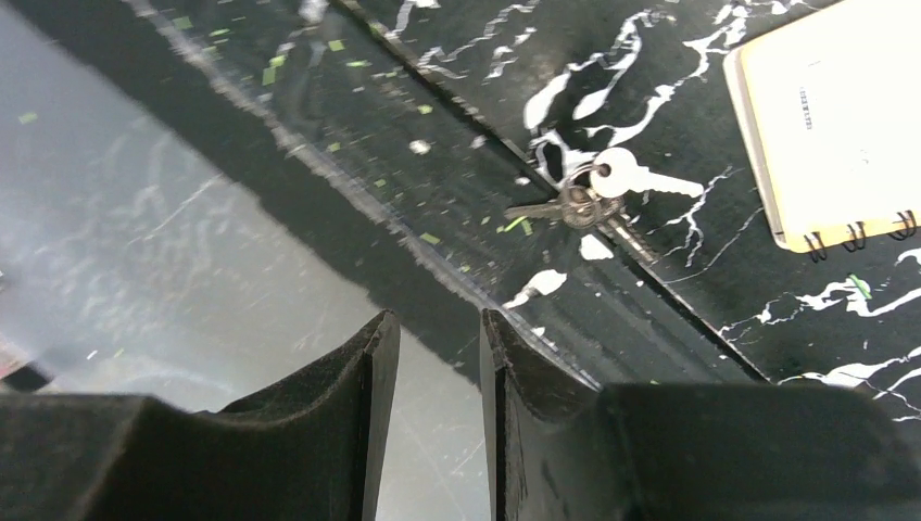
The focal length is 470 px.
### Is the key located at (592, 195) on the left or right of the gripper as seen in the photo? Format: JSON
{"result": "right"}

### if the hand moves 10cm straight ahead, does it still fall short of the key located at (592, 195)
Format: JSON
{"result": false}

